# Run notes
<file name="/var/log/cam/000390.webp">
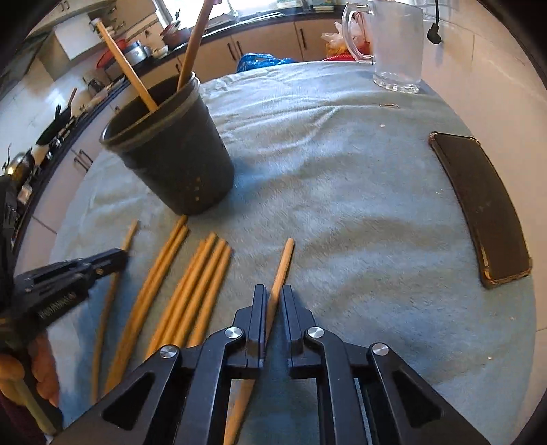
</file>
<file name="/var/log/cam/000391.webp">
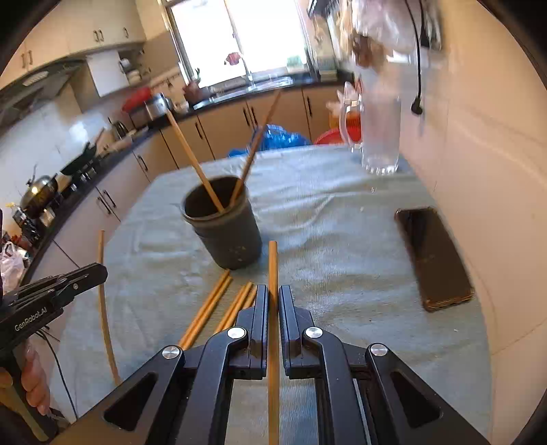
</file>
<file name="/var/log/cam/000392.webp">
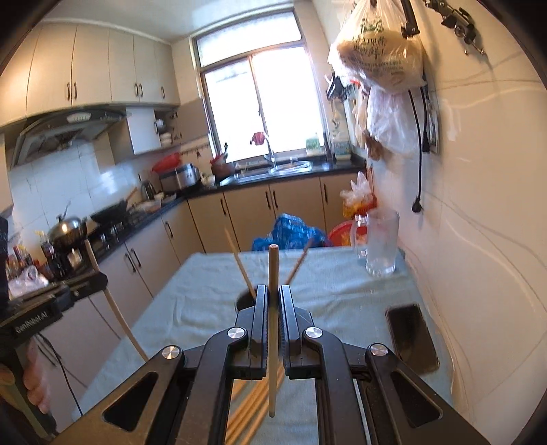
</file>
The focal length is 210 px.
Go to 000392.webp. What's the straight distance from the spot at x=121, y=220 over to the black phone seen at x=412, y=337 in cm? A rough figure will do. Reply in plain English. Approximately 165 centimetres.
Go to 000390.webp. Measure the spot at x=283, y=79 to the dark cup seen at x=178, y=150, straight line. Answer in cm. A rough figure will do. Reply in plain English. Best guess: 26 centimetres.
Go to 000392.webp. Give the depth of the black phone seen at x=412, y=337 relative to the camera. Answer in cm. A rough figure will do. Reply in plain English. 28 centimetres.
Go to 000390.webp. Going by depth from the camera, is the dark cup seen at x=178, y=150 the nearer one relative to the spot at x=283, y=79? Yes
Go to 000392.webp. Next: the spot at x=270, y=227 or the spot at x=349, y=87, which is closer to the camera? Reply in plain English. The closer one is the spot at x=349, y=87.
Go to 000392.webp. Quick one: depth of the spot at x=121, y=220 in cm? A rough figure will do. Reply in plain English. Roughly 123 centimetres from the viewpoint.
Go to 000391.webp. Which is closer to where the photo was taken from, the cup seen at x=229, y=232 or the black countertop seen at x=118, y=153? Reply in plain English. The cup.
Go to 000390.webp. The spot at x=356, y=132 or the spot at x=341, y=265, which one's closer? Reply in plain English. The spot at x=341, y=265.
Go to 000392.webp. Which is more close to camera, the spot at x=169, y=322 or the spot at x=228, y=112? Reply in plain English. The spot at x=169, y=322, by the look of it.
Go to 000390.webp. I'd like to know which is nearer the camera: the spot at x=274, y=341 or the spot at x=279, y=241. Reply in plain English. Going with the spot at x=274, y=341.
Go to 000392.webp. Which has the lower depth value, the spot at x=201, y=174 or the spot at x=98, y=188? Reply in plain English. The spot at x=98, y=188 is nearer.
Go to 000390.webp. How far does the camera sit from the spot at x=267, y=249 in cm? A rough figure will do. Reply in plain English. The depth is 15 centimetres.
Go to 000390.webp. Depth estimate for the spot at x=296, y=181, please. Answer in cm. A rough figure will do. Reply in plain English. The camera is 17 centimetres from the spot at x=296, y=181.
